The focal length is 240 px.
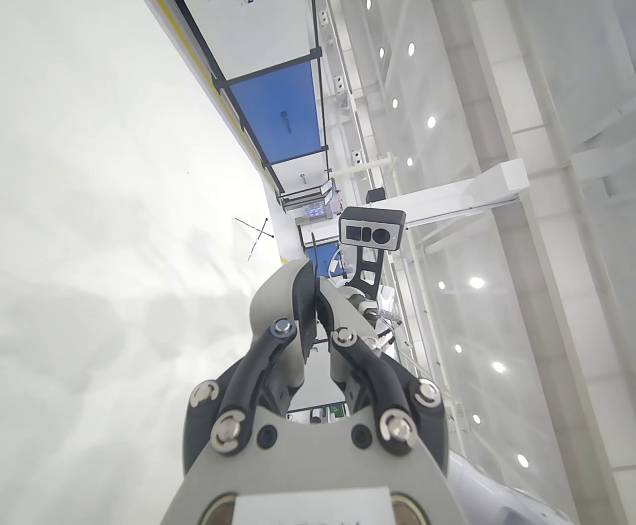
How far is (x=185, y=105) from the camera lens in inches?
12.93

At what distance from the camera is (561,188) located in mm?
2895

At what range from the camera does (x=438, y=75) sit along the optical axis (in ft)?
12.23

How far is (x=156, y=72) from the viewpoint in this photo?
273 millimetres

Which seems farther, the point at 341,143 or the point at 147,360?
the point at 341,143

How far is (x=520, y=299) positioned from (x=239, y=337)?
15.023 ft

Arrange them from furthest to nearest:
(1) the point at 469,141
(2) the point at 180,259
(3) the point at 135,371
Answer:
(1) the point at 469,141, (2) the point at 180,259, (3) the point at 135,371

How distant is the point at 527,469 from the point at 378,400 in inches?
231.59

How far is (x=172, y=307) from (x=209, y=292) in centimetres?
7.4

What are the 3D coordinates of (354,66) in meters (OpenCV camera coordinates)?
(0.869, -4.712, 4.960)

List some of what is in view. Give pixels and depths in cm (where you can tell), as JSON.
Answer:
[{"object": "white table", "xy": [99, 148], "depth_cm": 17.6}, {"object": "zip tie", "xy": [313, 244]}]

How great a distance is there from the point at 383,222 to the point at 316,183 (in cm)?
380.1

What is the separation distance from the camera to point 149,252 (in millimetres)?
208

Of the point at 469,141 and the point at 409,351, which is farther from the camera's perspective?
the point at 409,351

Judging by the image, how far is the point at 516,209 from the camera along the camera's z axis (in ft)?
11.14

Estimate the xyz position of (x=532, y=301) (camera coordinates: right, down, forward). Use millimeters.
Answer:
(3252, 351, 3314)

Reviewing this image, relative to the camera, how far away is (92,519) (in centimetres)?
11.4

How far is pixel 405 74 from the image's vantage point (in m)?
4.36
